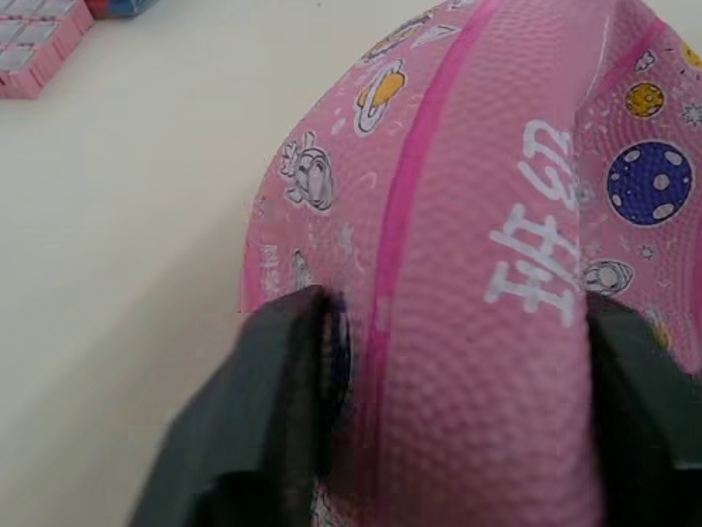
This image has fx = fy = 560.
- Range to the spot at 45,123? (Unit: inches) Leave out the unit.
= 13.1
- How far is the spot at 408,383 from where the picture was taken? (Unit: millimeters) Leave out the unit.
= 66
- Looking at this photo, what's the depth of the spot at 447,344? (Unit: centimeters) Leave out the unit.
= 6.4
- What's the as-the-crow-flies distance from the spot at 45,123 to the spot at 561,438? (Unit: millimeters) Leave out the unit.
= 355
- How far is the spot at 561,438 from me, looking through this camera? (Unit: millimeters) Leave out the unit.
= 60
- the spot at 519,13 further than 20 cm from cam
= nope
